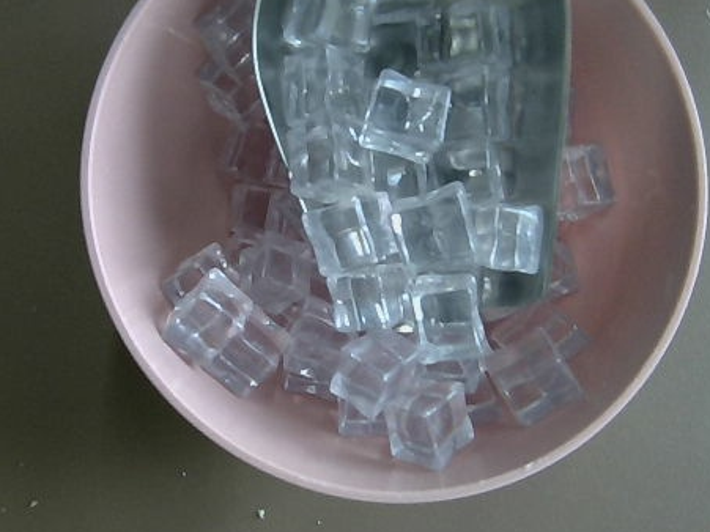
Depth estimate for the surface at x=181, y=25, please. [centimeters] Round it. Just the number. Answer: 25
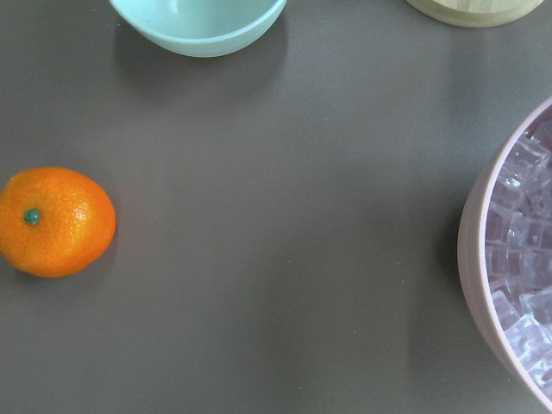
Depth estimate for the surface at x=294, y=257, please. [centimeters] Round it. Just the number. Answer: 29
